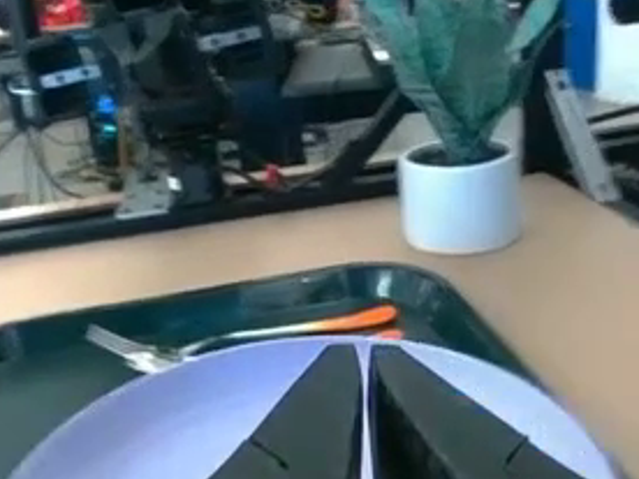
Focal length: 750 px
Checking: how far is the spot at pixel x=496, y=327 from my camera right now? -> About 50.9cm.
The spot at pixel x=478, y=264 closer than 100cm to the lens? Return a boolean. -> True
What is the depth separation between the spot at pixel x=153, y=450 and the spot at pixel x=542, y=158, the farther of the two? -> About 44.9cm.
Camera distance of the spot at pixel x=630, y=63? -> About 333.5cm.
